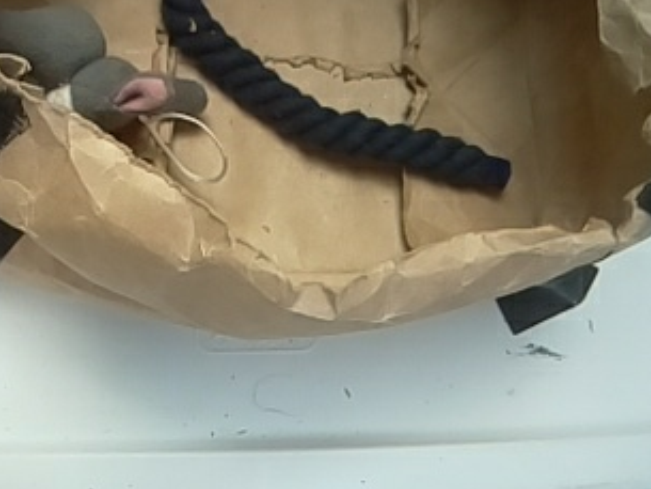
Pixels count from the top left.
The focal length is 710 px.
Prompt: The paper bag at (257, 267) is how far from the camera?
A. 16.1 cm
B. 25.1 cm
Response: A.

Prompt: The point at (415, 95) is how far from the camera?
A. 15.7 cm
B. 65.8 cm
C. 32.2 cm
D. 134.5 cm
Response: C.

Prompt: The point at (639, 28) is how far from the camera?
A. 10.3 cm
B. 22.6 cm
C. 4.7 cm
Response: B.

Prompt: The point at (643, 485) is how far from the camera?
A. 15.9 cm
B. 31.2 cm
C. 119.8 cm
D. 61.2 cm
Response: B.

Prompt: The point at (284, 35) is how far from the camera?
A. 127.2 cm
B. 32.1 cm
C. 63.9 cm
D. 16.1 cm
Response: B.

